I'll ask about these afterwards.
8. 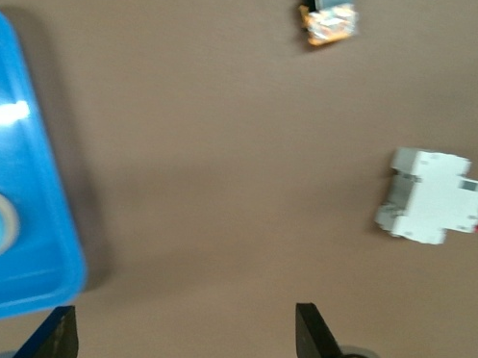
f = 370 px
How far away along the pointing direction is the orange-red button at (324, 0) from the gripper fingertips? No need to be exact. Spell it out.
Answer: Six inches.
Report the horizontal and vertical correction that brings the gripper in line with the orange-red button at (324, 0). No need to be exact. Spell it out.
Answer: Right by four inches; up by seven inches.
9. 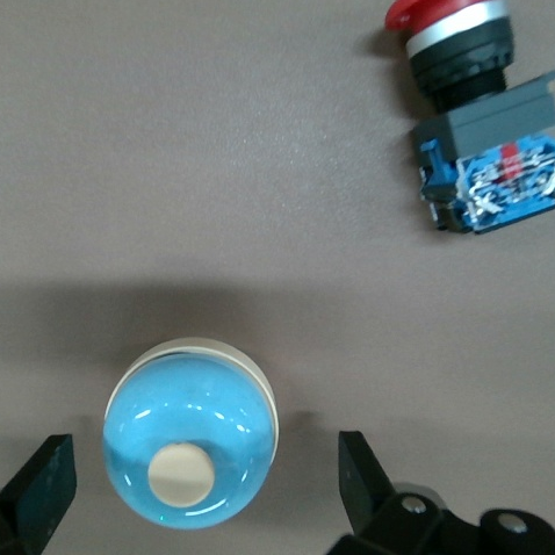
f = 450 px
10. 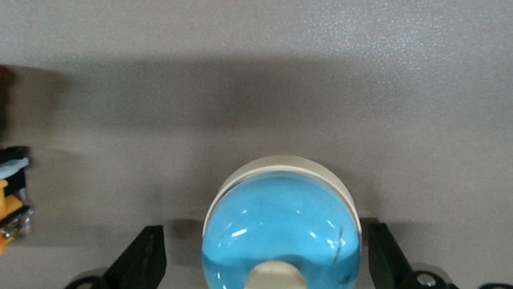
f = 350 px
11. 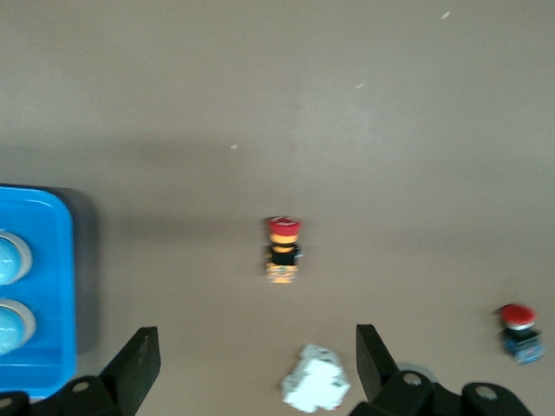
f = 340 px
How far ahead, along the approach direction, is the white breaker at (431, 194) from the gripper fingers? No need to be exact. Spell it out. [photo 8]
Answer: Six inches.
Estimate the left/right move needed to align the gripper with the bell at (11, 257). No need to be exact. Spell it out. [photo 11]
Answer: Left by twelve inches.
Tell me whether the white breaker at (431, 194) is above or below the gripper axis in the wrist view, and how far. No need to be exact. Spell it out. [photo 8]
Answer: Up by one inch.
